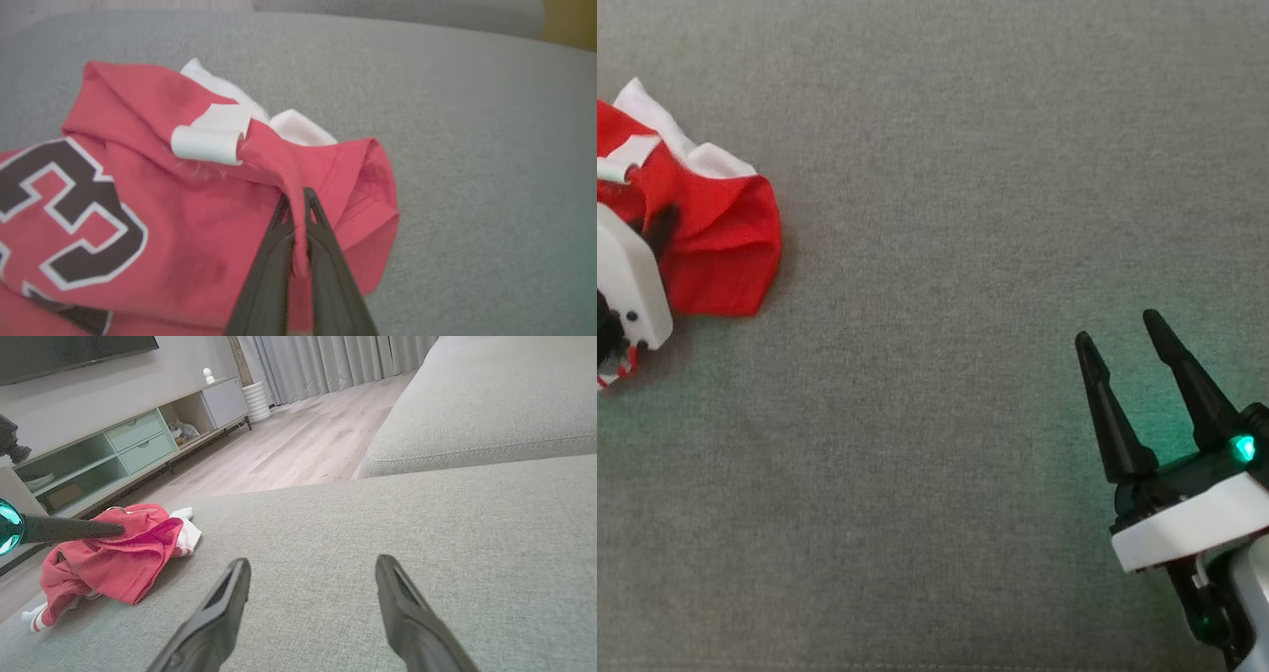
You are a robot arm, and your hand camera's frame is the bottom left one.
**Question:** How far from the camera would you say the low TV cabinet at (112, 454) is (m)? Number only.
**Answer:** 2.020

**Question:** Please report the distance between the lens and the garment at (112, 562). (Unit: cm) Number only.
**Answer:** 29.1

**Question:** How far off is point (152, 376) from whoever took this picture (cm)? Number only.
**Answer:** 268.0

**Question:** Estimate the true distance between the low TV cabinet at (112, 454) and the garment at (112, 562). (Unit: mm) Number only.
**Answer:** 2025

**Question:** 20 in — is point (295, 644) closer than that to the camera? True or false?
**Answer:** True.

